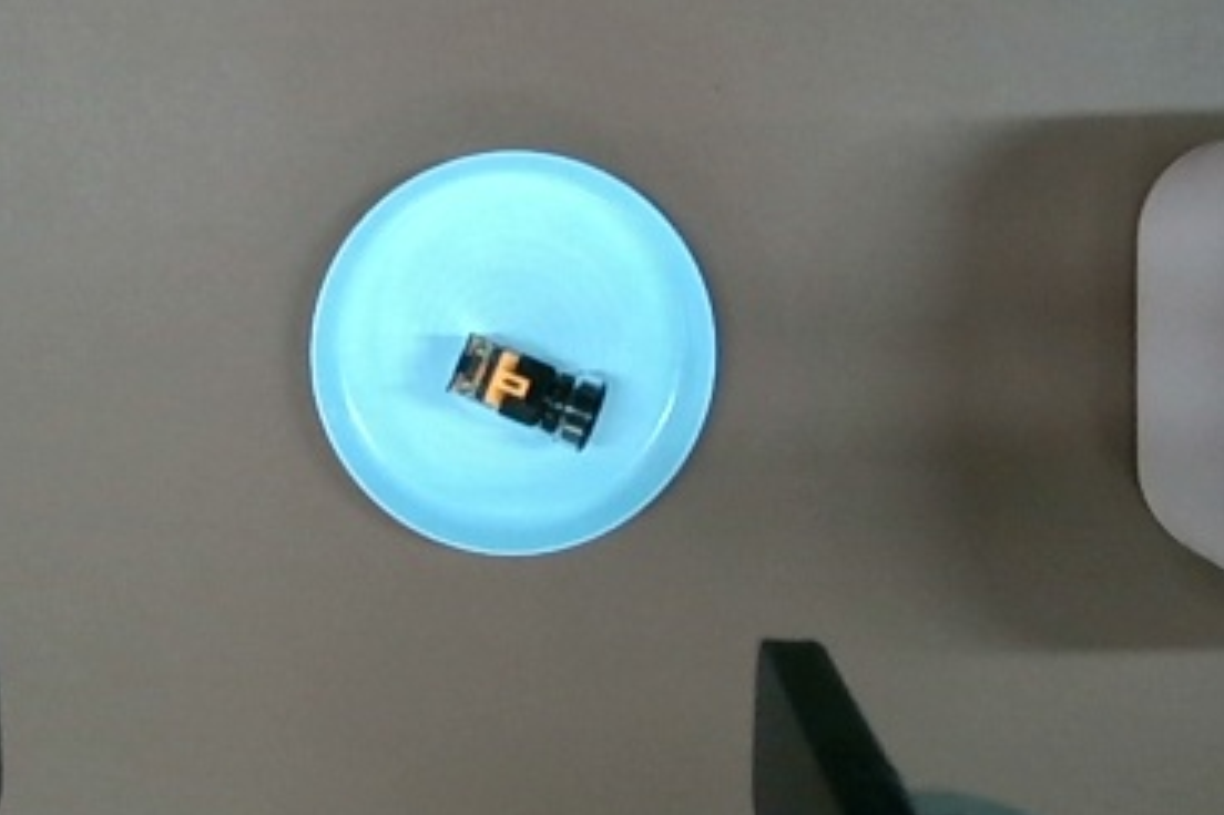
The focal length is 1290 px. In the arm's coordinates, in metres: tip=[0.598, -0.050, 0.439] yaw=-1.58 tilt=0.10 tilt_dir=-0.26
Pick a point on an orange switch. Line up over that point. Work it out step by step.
Orange switch: pixel (530, 384)
Where the gripper would land: (413, 369)
Error right in the image ≈ 0.052 m
Error up in the image ≈ -0.005 m
Image right, in the arm's axes = (cos(yaw), sin(yaw)) = (cos(-1.58), sin(-1.58)) = (-0.009, -1.000)
Image up, in the arm's axes = (-sin(yaw), cos(yaw)) = (1.000, -0.009)
Move = error right × image right + error up × image up = 0.052 × (-0.009, -1.000) + (-0.005) × (1.000, -0.009) = (-0.005, -0.052) m
Goal = tip + move = (0.598, -0.050) + (-0.005, -0.052) = (0.593, -0.102) m
Length of the move = √((-0.005)² + (-0.052)²) = 0.052 m
Lined up before moving (within 0.02 m)? 0.052 ≥ 0.02, so no
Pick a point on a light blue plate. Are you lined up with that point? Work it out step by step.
Light blue plate: pixel (397, 314)
Where the gripper would land: (413, 369)
Error right in the image ≈ -0.006 m
Error up in the image ≈ 0.026 m
Image right, in the arm's axes = (cos(yaw), sin(yaw)) = (cos(-1.58), sin(-1.58)) = (-0.009, -1.000)
Image up, in the arm's axes = (-sin(yaw), cos(yaw)) = (1.000, -0.009)
Move = error right × image right + error up × image up = -0.006 × (-0.009, -1.000) + 0.026 × (1.000, -0.009) = (0.026, 0.006) m
Goal = tip + move = (0.598, -0.050) + (0.026, 0.006) = (0.624, -0.044) m
Length of the move = √(0.026² + 0.006²) = 0.027 m
Lined up (within 0.02 m)? 0.027 ≥ 0.02, so no
